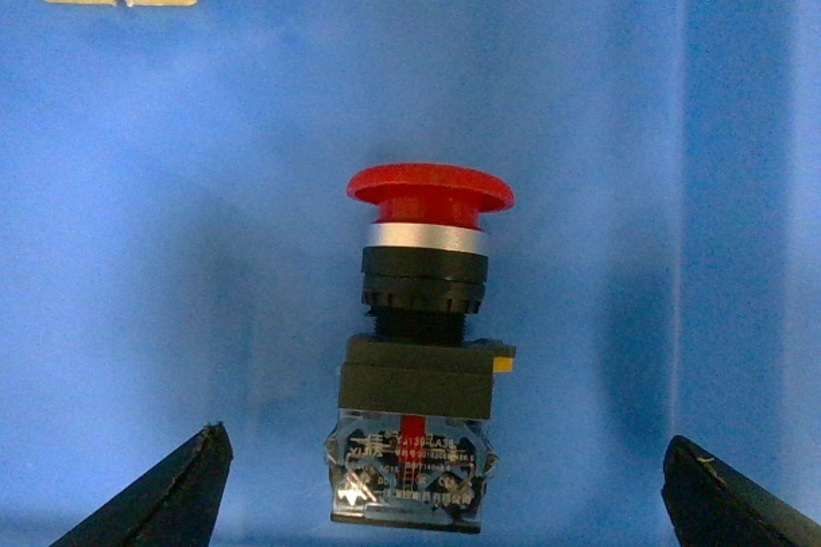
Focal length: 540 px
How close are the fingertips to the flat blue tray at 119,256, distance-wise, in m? 0.101 m.
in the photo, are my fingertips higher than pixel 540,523 Yes.
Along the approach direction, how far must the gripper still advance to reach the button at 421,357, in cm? 1.7 cm.
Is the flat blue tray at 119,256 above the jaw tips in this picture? Yes.
